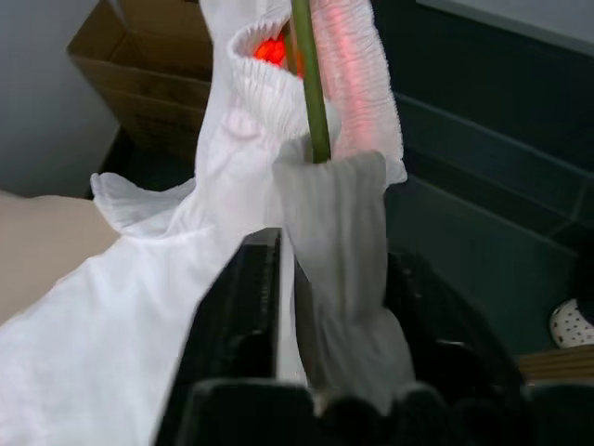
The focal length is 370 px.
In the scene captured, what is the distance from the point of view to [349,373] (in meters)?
0.068

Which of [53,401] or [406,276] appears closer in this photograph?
[406,276]

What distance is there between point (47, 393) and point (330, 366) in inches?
10.34

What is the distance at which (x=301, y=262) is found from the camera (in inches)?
2.88

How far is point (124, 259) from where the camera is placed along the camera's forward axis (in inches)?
10.71

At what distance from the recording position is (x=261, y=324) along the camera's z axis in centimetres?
6.2

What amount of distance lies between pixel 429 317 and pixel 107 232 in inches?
11.93

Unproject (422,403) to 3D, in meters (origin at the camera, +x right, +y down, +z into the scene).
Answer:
(0.019, 0.026, 0.053)

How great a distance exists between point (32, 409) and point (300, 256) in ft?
0.885

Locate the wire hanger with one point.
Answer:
(310, 79)

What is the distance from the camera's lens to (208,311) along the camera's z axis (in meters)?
0.066

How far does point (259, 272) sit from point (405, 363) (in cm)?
3.1

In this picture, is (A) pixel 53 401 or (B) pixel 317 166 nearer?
(B) pixel 317 166

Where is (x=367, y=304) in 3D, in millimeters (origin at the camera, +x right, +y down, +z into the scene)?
(14, 16, 70)

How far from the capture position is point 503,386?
0.058 m

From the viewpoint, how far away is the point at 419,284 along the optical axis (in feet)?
0.229

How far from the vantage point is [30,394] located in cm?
24.6
